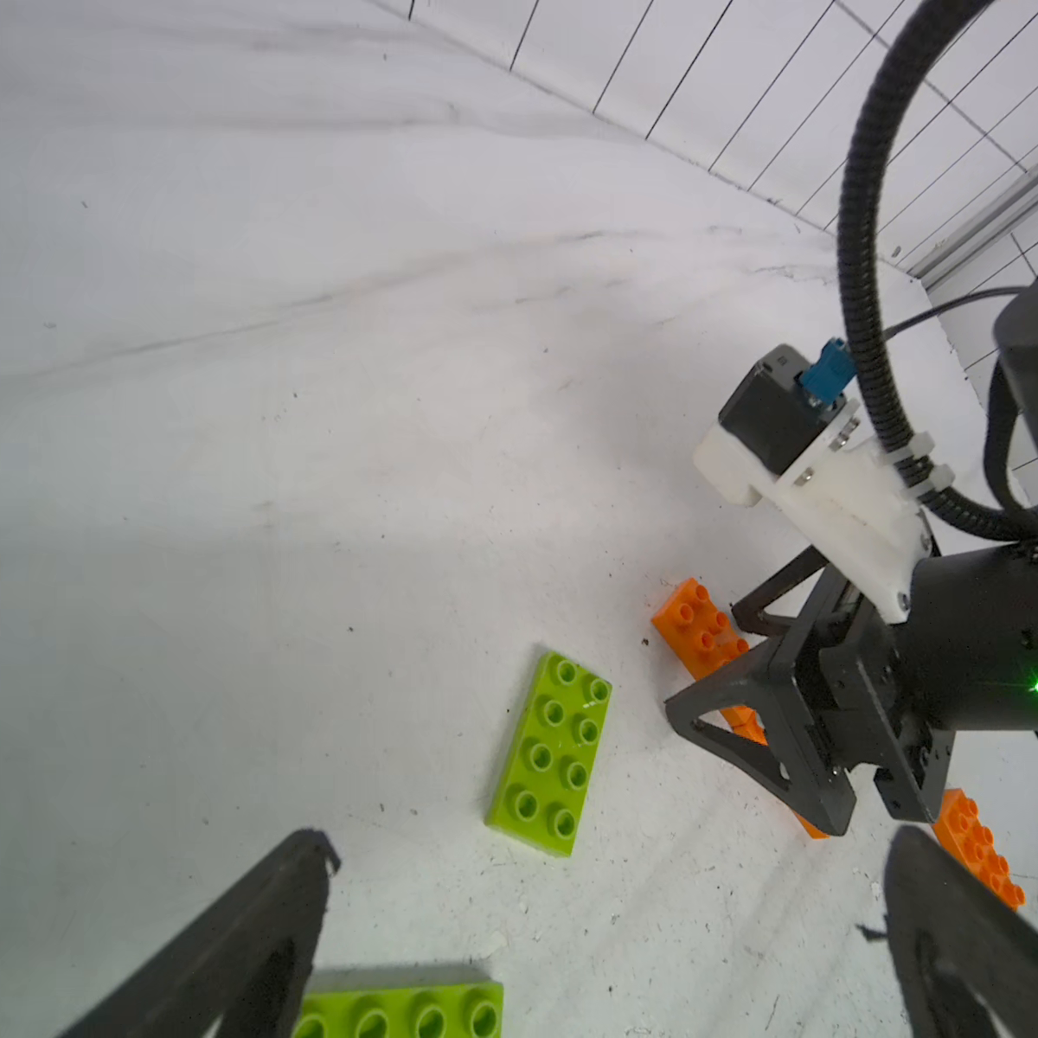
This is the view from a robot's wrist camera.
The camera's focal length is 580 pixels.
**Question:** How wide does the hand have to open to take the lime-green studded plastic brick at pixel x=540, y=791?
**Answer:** 3.1cm

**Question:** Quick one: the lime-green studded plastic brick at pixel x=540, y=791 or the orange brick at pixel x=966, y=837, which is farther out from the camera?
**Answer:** the orange brick

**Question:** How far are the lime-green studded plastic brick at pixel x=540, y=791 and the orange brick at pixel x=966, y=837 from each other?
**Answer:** 26.7cm

